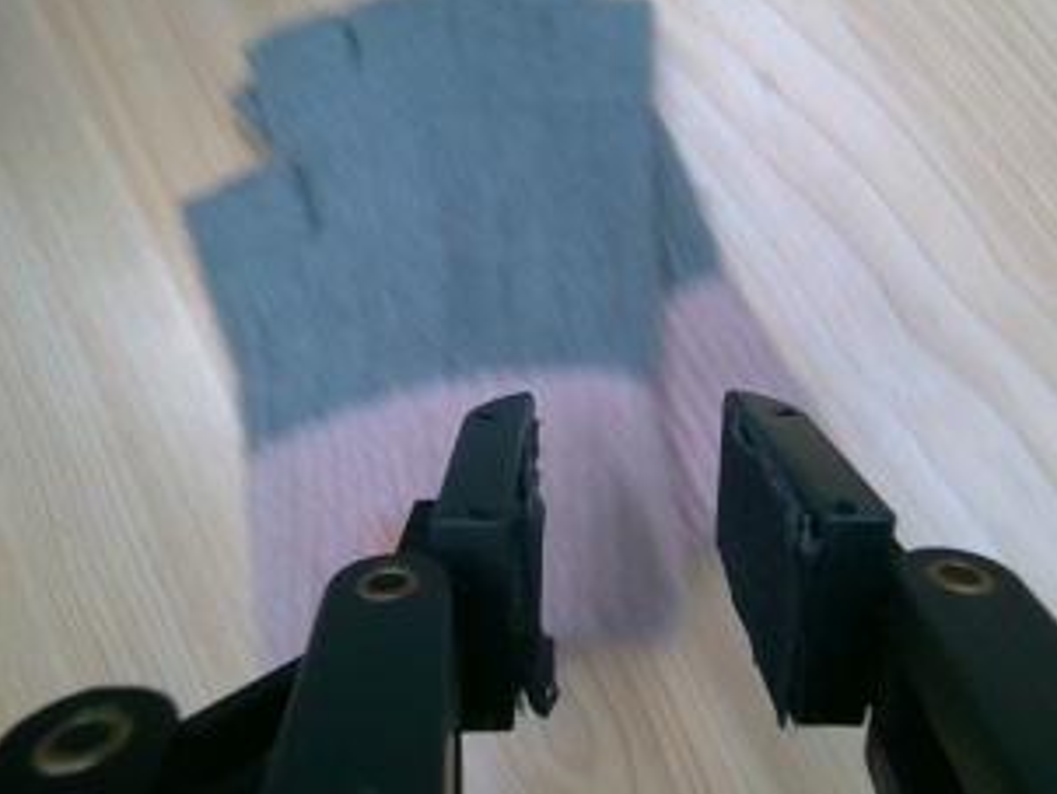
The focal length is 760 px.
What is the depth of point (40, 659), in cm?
16.8
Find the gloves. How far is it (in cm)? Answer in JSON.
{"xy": [474, 208], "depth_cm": 17.5}
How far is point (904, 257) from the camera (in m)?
0.177
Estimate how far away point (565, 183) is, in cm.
17.5
